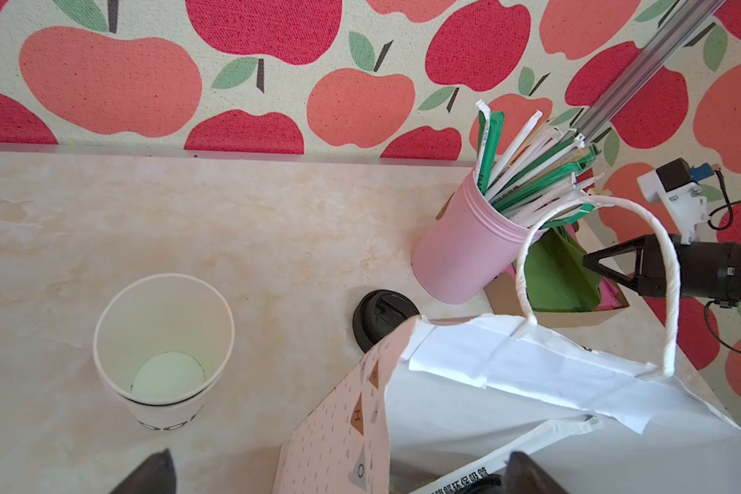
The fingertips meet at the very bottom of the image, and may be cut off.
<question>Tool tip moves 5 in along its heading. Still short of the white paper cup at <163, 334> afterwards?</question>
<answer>Yes</answer>
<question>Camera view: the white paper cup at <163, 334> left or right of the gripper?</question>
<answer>Left</answer>
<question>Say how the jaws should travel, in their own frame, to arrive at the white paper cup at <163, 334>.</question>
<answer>6.0 in left, 4.7 in down, 7.9 in forward</answer>
